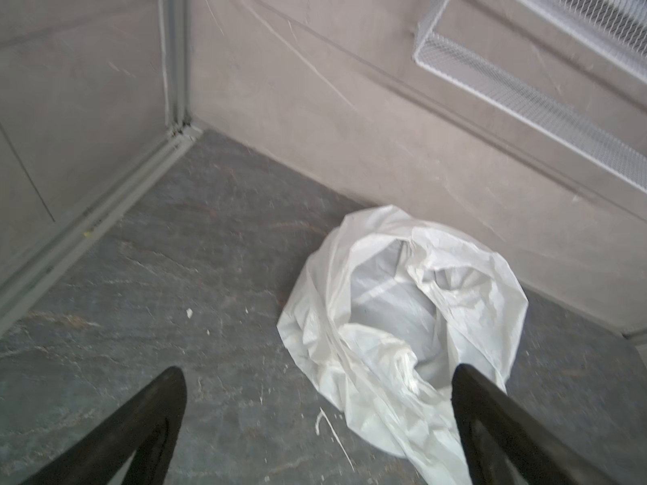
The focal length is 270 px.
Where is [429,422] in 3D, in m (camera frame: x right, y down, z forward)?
(0.116, 0.185, 0.308)

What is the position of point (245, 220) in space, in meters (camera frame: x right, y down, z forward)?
(-0.132, -0.035, 0.452)

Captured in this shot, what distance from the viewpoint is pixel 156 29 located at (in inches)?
16.24

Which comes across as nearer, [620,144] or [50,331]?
[50,331]

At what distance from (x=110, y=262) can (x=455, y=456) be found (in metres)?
0.46

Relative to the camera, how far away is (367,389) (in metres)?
0.30

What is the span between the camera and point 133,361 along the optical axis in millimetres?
302

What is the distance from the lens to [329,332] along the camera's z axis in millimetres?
333

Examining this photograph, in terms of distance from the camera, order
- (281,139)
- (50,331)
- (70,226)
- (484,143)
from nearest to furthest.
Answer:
(50,331)
(70,226)
(484,143)
(281,139)

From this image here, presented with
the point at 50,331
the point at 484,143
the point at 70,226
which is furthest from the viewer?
the point at 484,143

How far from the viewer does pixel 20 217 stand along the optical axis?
13.12 inches

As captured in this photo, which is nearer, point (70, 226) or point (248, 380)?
point (248, 380)

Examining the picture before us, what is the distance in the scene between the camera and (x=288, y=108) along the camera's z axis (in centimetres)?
50.3

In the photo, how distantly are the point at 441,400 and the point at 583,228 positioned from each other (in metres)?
0.48

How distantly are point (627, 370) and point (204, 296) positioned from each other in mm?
891

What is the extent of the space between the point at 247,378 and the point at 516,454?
321 mm

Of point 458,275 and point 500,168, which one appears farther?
point 500,168

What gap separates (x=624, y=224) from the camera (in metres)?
0.52

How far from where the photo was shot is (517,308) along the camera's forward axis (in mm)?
369

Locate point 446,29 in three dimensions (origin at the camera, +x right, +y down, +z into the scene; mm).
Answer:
(171, -278, 370)

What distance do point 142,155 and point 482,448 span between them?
1.954 ft

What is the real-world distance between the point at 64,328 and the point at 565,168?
0.75 m

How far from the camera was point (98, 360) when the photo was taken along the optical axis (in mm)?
291
